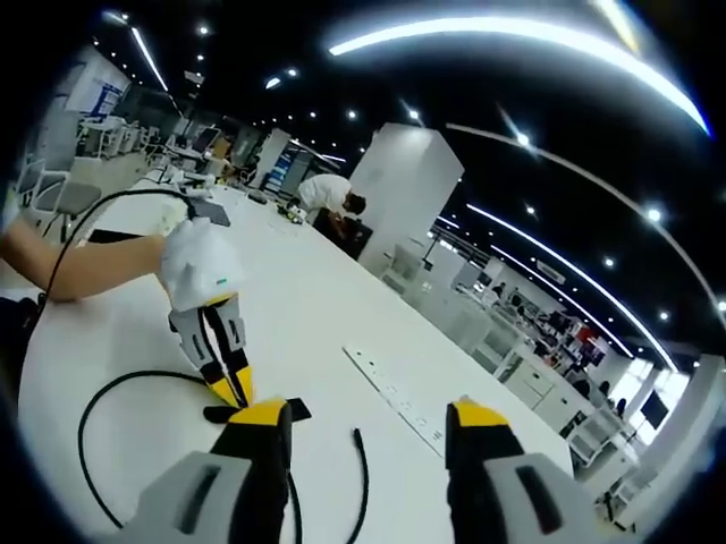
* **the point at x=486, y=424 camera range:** 0.077 metres.
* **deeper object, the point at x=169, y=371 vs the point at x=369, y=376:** The point at x=369, y=376.
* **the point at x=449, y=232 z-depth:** 5.374 metres.
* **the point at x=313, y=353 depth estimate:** 0.418 metres.
